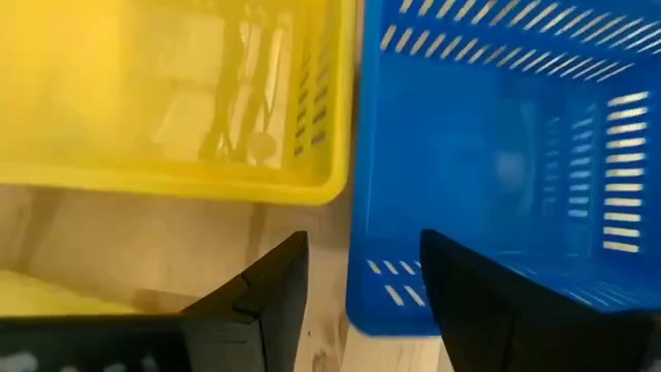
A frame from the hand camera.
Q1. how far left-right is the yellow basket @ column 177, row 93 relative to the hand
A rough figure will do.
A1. 0.07 m to the left

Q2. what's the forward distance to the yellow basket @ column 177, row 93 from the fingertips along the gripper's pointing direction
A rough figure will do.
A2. 0.04 m

